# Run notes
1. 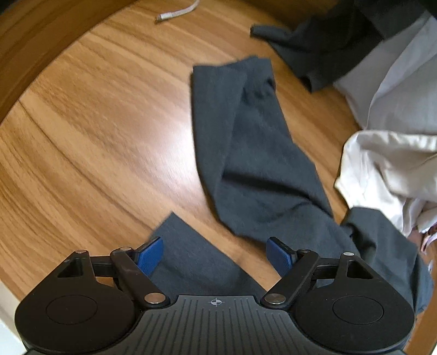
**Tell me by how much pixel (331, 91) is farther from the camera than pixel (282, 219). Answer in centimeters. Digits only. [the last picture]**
8.2

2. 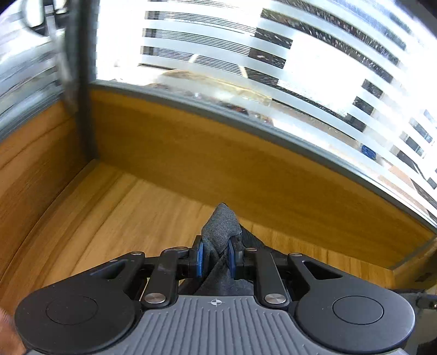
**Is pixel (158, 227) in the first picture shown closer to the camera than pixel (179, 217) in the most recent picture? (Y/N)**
Y

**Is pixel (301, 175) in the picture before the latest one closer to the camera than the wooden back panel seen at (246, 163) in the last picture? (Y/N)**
Y

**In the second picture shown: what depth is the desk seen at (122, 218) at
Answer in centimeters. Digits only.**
23.1

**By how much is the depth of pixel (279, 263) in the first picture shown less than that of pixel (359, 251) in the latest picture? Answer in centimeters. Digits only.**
13.6

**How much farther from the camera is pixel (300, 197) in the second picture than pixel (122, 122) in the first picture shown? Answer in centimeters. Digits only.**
4.4

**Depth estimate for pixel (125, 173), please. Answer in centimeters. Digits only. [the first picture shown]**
17.2

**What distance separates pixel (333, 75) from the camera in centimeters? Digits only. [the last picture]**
13.5

